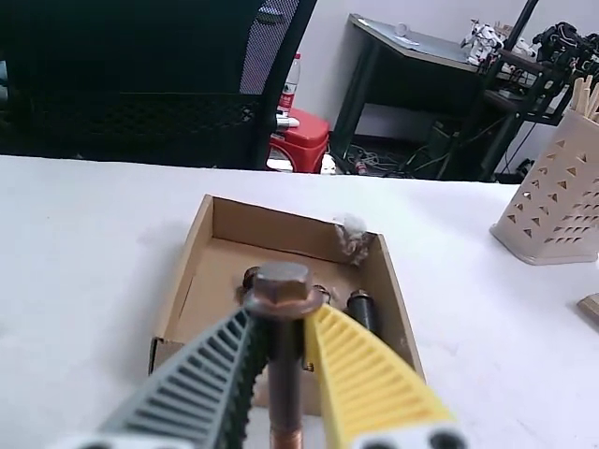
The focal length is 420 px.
Check whether the distance from the camera to the spot at <586, 181> exceeds 79 centimetres. Yes or no? no
In three-dimensional space, how far apart are the spot at <586, 181> and the spot at <269, 36>? Tell me briefly. Roughly 53.2 centimetres.
I want to know how far the spot at <513, 14> is from the camera. Tell me briefly. About 221.3 centimetres.
Is it the spot at <137, 186> or the spot at <269, 36> that's farther from the camera? Tell me briefly. It would be the spot at <269, 36>.
How far off is the spot at <226, 330> from whoever took this picture? Tell me briefly. 10.8 centimetres.
Estimate how far from the lens the spot at <96, 244> is. Tell me briefly. Depth: 33.6 centimetres.
The spot at <96, 244> to the spot at <187, 303>, how far? Tell me briefly. 9.2 centimetres
Estimate the distance between the camera and the spot at <187, 303>. Tell me briefly. Its depth is about 31.1 centimetres.
